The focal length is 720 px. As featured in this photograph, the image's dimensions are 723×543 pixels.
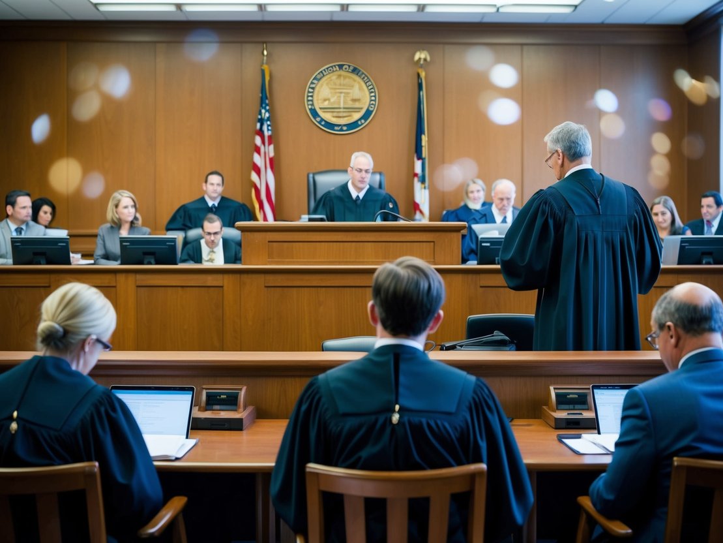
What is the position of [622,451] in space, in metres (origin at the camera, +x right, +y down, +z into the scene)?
(0.61, 0.42, 1.67)

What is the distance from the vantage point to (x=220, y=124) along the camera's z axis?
820 cm

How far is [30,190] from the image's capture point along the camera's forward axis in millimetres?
8210

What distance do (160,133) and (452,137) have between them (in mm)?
3327

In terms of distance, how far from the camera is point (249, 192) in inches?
325

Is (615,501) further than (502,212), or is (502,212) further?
(502,212)

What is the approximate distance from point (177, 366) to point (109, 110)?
6509 mm

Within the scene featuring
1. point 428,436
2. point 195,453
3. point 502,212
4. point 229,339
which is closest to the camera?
point 428,436

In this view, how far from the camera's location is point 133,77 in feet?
26.7

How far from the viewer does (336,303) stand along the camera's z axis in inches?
184

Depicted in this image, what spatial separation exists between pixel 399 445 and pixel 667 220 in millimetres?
5412

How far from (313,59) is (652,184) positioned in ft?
13.6

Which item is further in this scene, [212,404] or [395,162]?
[395,162]

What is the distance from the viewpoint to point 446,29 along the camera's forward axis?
318 inches

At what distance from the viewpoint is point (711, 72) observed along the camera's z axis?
7.63m

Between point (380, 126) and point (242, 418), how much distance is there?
20.6 ft

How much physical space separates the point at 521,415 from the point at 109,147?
22.7ft

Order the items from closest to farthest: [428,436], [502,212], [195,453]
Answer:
[428,436] → [195,453] → [502,212]

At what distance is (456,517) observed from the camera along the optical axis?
1611 millimetres

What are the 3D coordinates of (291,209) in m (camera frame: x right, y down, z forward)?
(-0.81, -0.71, 8.33)

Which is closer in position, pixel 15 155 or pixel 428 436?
pixel 428 436

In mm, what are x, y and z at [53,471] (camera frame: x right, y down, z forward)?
(-648, 421, 1526)

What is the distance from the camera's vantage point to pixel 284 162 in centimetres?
824
